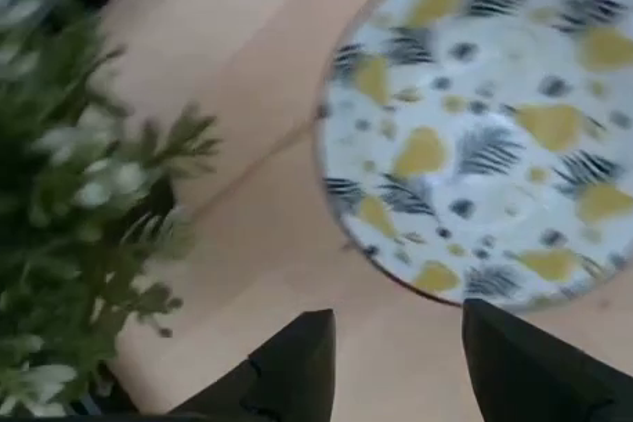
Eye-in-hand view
**The patterned mini bowl located at (507, 129), left of the hand or right of it?
[A] left [B] right**
[B]

**Is moving up or moving down in the wrist cam view what aims the gripper at the patterned mini bowl located at (507, 129)?
[A] up [B] down**
[A]

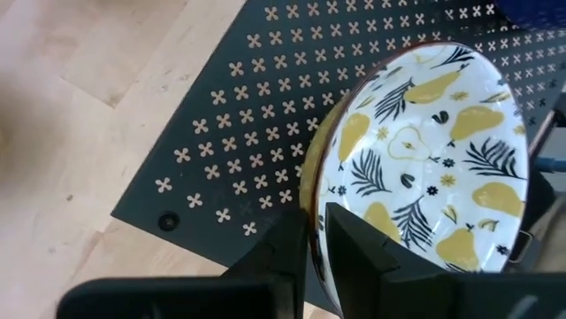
**The pear-patterned mini bowl located at (424, 168), left of the hand or right of it?
[A] left [B] right**
[B]

